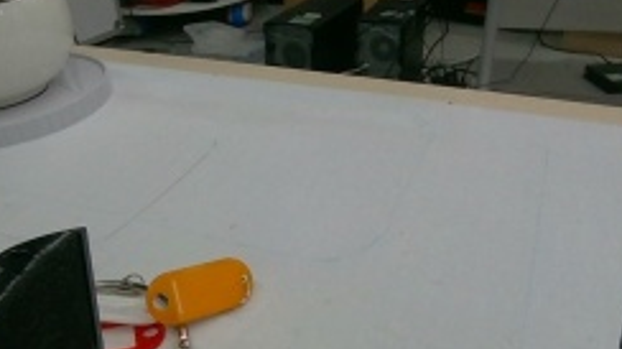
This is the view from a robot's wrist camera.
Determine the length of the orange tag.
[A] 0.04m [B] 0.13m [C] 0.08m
[A]
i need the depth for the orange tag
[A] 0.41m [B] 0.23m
[B]
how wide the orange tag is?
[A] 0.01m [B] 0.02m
[B]
